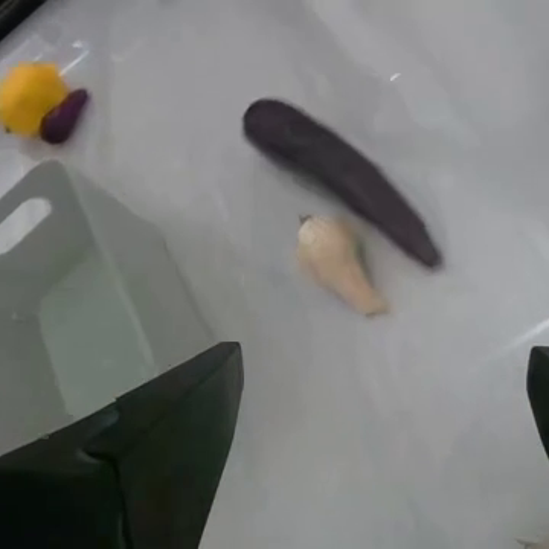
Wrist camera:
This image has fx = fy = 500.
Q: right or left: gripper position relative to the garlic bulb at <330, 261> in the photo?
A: Right
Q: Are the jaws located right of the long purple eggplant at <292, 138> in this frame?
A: Yes
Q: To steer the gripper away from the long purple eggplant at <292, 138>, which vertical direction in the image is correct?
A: Down
